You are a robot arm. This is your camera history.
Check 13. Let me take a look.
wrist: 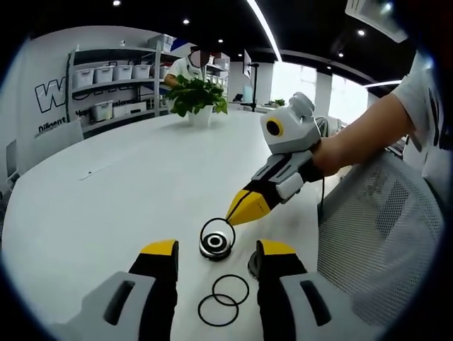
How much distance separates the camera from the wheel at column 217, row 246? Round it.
18 centimetres.

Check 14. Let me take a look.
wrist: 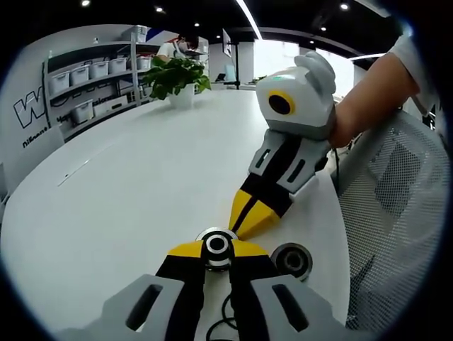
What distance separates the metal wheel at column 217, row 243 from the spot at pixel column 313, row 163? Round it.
11 centimetres.

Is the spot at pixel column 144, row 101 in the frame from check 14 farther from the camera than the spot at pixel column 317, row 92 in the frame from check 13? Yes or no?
No.

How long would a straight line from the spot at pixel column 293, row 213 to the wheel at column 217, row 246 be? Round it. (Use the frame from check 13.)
17 centimetres.

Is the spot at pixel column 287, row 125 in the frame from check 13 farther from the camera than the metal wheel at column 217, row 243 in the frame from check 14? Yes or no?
Yes.

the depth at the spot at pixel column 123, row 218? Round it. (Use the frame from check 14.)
16 centimetres.

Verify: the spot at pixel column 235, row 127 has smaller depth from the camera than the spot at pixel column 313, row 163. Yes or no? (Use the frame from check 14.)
No.

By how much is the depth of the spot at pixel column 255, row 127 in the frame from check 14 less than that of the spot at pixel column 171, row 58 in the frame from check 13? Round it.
179 centimetres.

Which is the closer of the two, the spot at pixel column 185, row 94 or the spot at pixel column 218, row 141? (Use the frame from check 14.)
The spot at pixel column 218, row 141.

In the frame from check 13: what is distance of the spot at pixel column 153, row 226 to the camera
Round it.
22 centimetres.

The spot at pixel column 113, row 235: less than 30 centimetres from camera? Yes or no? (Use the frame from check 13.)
Yes.

